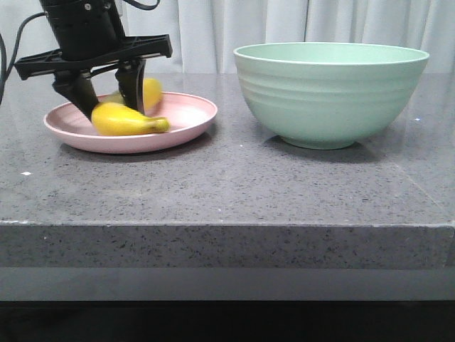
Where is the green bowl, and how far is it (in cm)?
(309, 95), 30.7 cm
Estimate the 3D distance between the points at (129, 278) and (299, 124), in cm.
20.5
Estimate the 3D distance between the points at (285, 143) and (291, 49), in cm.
15.1
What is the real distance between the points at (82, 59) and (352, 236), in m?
0.296
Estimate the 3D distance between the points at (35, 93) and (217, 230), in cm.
79.2
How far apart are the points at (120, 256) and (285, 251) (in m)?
0.123
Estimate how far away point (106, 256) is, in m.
0.261
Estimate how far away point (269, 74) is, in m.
0.318
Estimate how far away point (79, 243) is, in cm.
25.7
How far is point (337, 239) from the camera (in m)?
0.254
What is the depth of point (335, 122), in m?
0.319
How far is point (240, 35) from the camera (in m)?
0.802
